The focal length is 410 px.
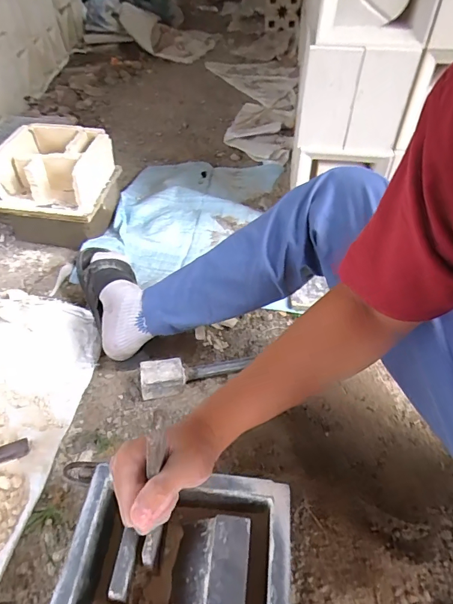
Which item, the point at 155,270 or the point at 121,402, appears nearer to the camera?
the point at 121,402

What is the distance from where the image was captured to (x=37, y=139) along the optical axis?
99.4cm

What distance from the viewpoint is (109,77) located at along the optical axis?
1.904 metres

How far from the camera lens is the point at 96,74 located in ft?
6.124

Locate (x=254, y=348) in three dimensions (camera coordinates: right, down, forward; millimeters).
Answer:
(54, 92, 809)

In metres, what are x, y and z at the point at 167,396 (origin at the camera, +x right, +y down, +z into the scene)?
(-0.105, 0.169, 0.733)

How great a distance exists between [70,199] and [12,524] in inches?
26.04

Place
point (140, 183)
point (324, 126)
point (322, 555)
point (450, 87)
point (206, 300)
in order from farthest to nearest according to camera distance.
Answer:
point (140, 183) > point (324, 126) > point (206, 300) > point (322, 555) > point (450, 87)

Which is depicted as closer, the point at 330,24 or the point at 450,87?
the point at 450,87

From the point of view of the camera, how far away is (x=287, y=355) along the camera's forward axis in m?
0.430

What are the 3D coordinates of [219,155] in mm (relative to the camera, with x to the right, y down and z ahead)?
(-25, -497, 1372)

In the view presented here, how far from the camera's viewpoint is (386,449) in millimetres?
679

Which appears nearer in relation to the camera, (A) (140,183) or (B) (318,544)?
(B) (318,544)

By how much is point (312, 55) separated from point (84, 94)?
1262 mm

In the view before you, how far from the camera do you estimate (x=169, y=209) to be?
1114 millimetres

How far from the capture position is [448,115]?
0.244 m

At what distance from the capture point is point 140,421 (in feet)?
2.301

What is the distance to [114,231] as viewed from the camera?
104.7 centimetres

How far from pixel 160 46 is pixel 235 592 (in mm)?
2670

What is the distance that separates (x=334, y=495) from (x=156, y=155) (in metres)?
1.164

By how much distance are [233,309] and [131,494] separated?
1.389 ft

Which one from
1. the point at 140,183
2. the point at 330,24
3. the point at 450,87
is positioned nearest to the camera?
the point at 450,87

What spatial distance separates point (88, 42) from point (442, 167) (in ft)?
8.048
